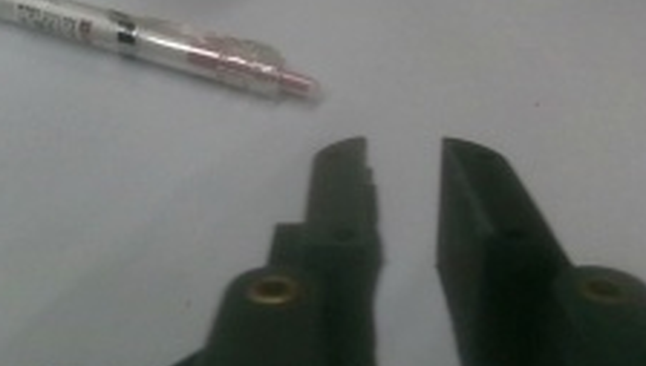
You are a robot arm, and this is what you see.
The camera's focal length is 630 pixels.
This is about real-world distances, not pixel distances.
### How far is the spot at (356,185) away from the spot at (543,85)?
approx. 12.9 centimetres

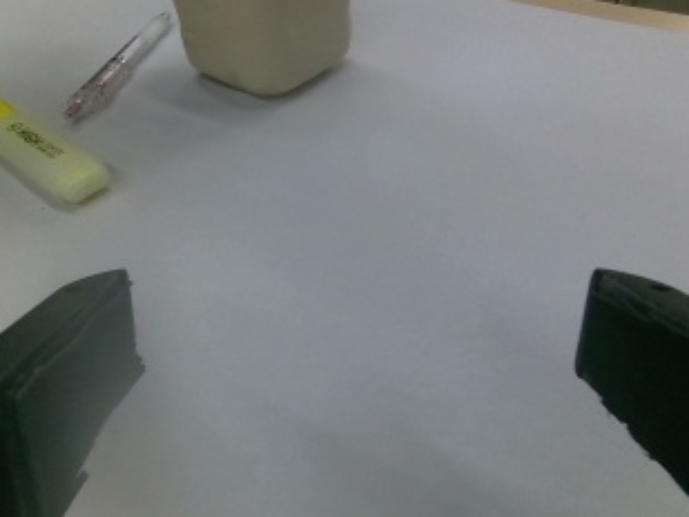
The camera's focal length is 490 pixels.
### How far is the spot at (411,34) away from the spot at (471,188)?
approx. 16.7 centimetres

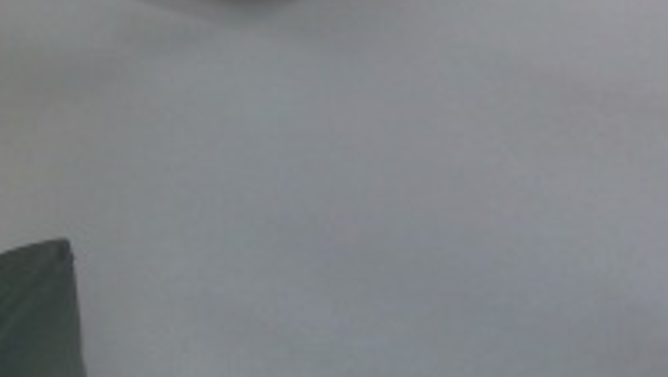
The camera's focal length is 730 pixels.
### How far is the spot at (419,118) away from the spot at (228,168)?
approx. 5.7 centimetres

